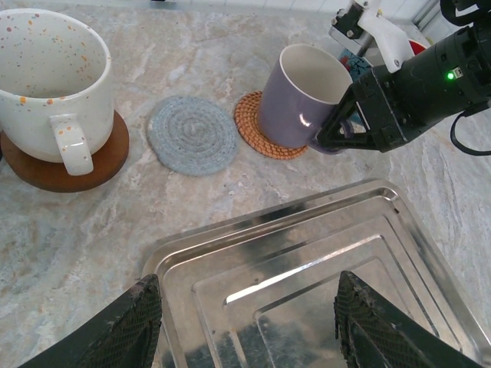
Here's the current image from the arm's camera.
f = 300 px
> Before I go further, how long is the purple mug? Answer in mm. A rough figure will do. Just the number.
115
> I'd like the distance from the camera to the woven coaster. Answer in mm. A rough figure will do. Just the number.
377
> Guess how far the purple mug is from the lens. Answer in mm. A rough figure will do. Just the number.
300
